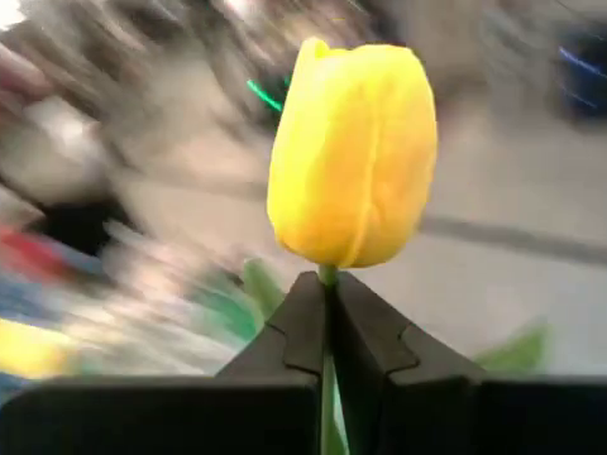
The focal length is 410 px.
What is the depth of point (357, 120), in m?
0.084
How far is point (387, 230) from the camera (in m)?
0.091
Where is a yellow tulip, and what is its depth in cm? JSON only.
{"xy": [353, 162], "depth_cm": 8.6}
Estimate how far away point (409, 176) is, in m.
0.090
